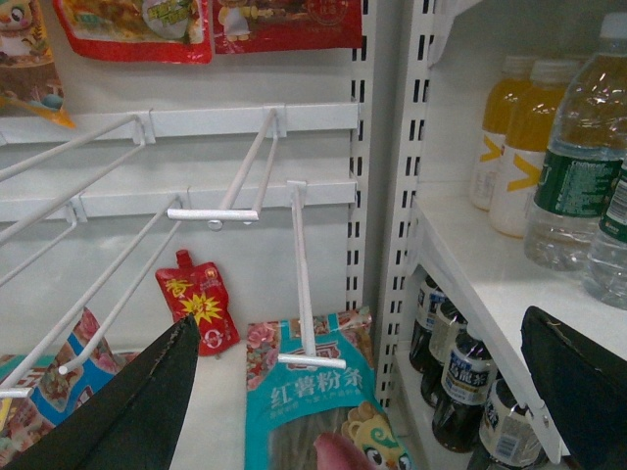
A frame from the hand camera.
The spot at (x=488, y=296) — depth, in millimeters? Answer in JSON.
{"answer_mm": 362}
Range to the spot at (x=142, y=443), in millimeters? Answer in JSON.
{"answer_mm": 73}
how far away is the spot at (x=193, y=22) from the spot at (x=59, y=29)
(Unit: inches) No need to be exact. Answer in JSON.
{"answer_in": 6}
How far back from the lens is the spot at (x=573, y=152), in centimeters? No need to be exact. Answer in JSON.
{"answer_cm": 34}
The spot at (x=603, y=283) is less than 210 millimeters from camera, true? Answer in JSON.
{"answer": false}
